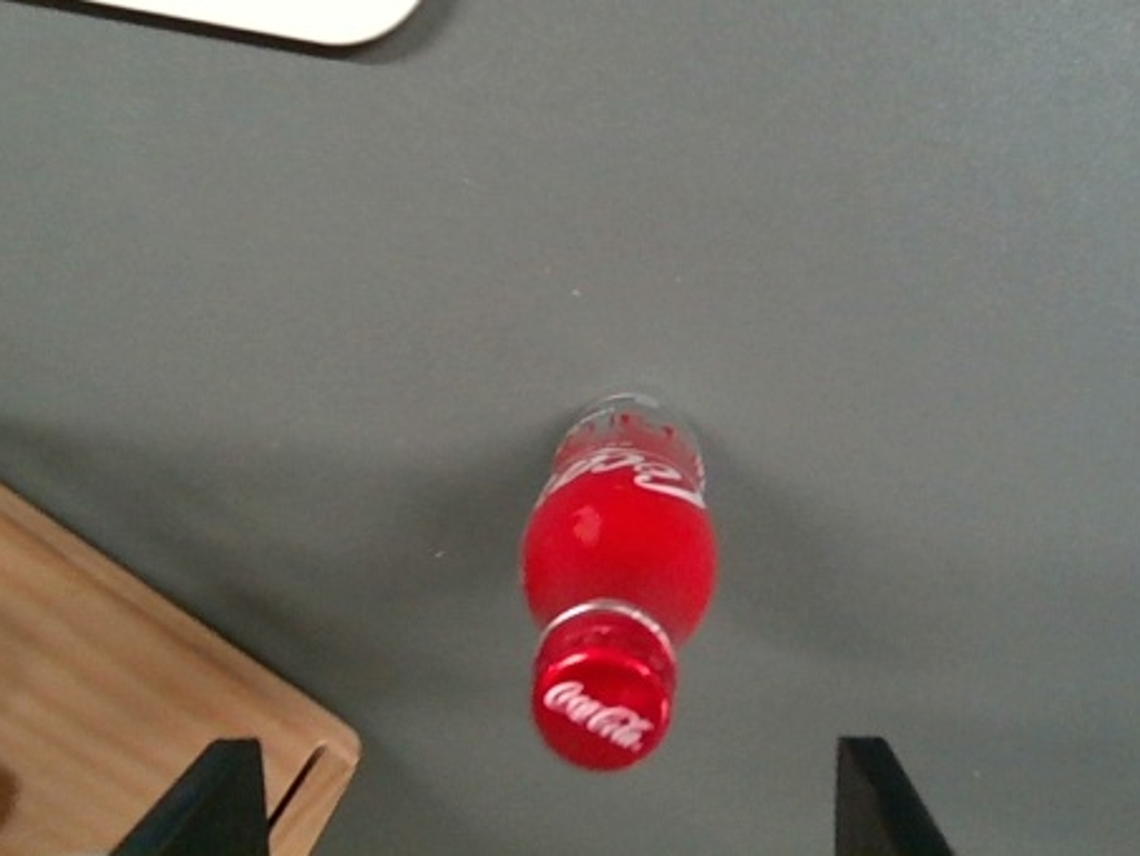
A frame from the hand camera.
How far does the camera sit from the cap (cm)? Just the number. -> 18.3
I'm curious how wide the cap is. Measure in cm. Just the number. -> 2.7
